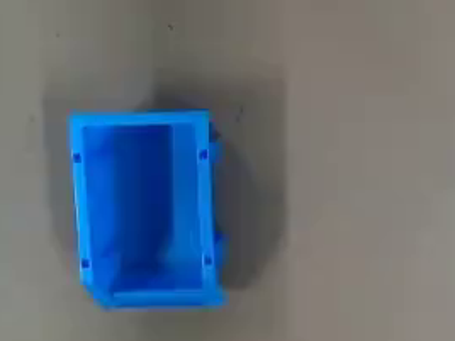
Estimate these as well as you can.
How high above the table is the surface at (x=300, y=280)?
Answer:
0.0 in
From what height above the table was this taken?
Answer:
23.9 in
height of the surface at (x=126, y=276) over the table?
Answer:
0.7 in
